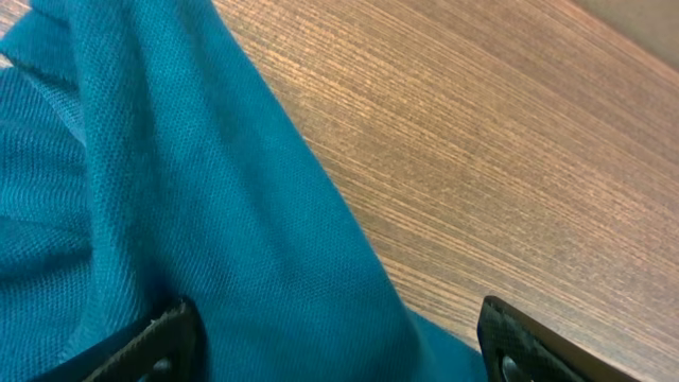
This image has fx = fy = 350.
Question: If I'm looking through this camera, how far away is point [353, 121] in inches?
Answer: 6.1

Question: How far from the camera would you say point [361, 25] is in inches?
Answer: 6.9

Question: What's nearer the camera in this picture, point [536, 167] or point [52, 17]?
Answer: point [52, 17]

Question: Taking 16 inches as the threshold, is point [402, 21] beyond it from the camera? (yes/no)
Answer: no

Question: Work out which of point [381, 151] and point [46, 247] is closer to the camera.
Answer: point [46, 247]

